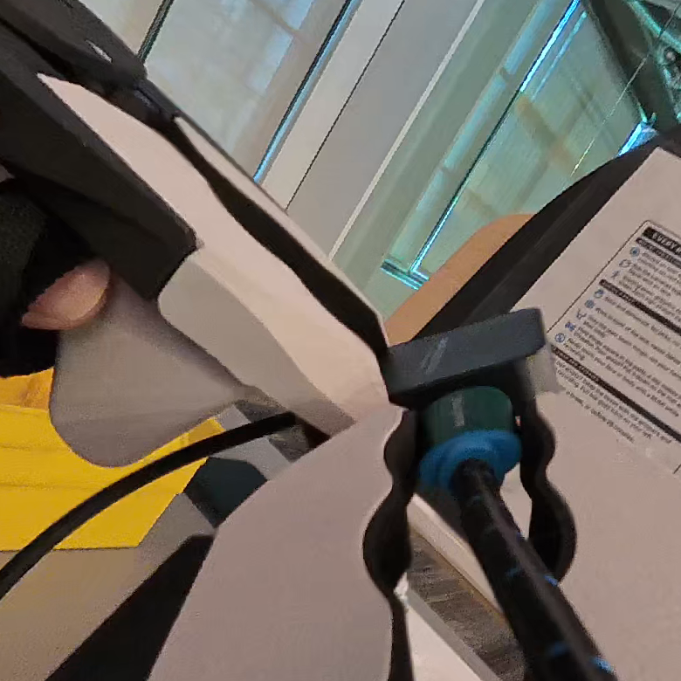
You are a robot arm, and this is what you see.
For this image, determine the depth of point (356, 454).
11 cm
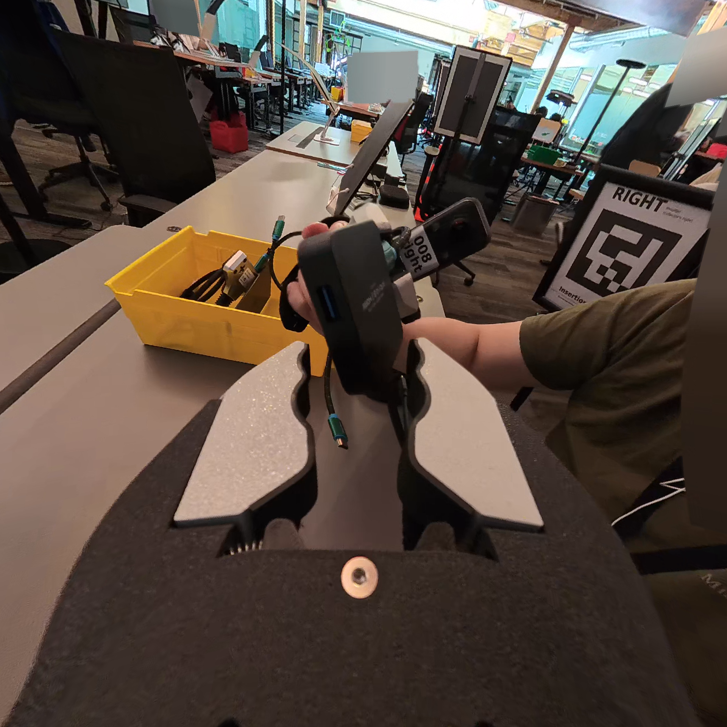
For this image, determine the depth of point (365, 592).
5 cm
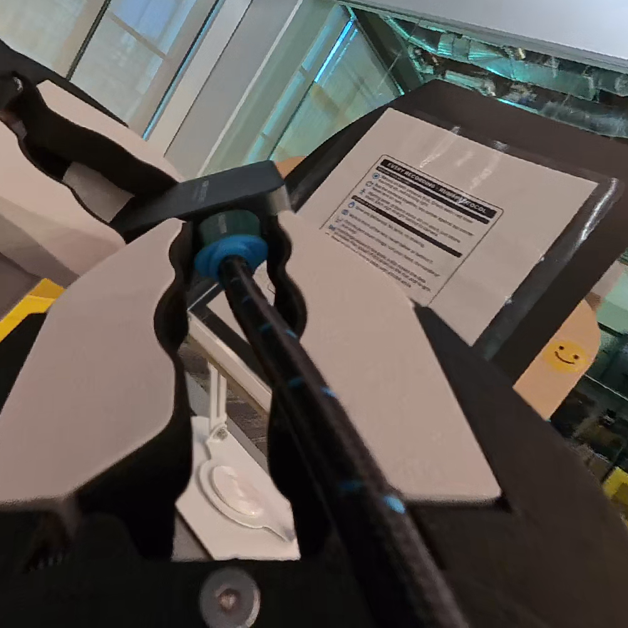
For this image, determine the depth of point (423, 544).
7 cm
